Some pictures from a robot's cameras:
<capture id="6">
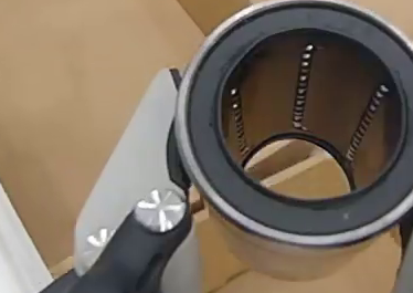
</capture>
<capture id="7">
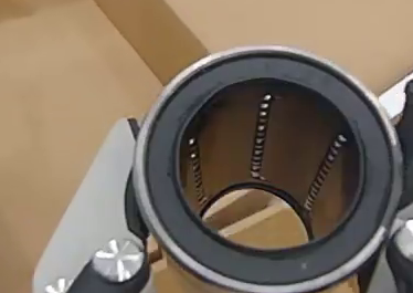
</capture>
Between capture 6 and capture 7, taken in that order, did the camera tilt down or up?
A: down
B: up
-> B: up
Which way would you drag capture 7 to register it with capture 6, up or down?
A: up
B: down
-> A: up
